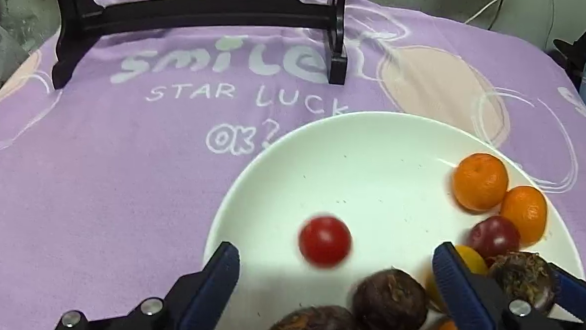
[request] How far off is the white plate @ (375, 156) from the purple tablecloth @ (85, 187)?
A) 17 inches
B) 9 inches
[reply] B)
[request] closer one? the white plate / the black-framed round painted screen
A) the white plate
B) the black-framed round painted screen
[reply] A)
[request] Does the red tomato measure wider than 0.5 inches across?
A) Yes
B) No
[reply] A)
